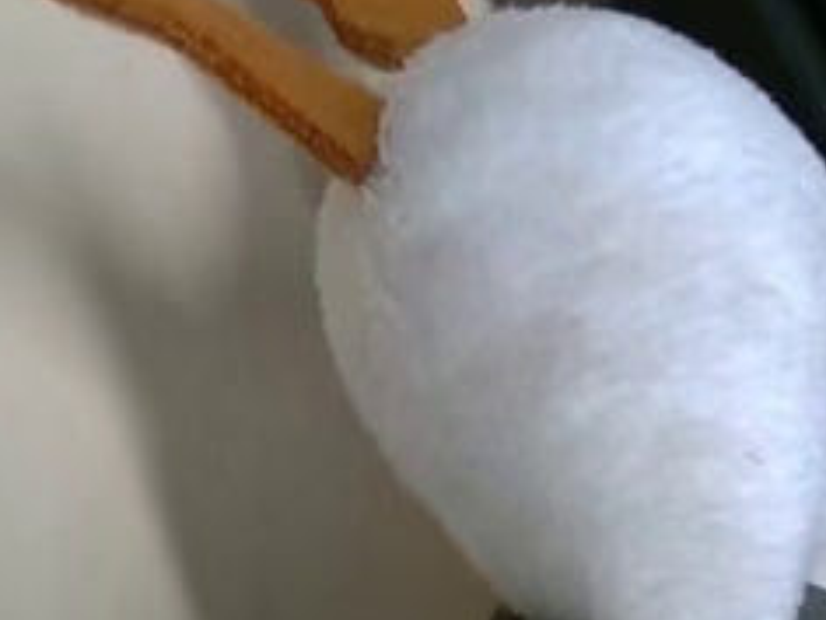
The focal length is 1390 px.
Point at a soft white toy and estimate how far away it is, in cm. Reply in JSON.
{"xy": [614, 331], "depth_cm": 7.6}
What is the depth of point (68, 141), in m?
0.120
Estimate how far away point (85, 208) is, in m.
0.118
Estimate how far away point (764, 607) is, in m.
0.071
